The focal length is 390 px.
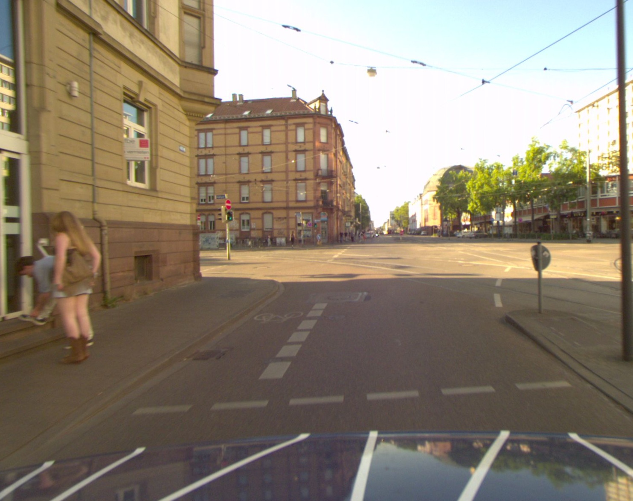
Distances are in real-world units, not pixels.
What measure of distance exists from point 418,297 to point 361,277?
118 inches

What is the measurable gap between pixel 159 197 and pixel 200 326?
186 inches

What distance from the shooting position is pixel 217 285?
12.4 meters

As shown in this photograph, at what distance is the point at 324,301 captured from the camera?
9.46 m

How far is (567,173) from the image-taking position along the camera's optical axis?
149 feet

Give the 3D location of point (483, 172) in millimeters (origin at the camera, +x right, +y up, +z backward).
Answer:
(32904, 15316, -72080)

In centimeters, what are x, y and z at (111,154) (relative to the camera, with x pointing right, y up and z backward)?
(-427, 204, -895)

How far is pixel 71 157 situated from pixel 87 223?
122 cm

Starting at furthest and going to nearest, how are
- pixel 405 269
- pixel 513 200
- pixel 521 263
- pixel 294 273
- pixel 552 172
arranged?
pixel 513 200, pixel 552 172, pixel 521 263, pixel 405 269, pixel 294 273

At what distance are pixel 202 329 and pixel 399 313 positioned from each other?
13.3ft

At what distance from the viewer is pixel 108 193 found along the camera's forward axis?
8808 mm

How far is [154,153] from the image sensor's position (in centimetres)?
1054

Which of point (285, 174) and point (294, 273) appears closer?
point (294, 273)

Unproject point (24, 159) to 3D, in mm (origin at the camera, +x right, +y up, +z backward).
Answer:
(-3807, 1226, -5769)

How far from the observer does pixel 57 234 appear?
16.0ft

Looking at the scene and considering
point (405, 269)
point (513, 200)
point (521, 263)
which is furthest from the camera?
point (513, 200)

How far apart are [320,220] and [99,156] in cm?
4169

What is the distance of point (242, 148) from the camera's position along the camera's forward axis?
52.7 metres

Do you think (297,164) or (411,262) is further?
(297,164)

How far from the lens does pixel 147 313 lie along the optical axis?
8.55 metres

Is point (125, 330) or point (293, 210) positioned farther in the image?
point (293, 210)

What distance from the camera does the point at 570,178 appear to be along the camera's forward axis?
45.1 metres

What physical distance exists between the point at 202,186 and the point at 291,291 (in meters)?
46.5
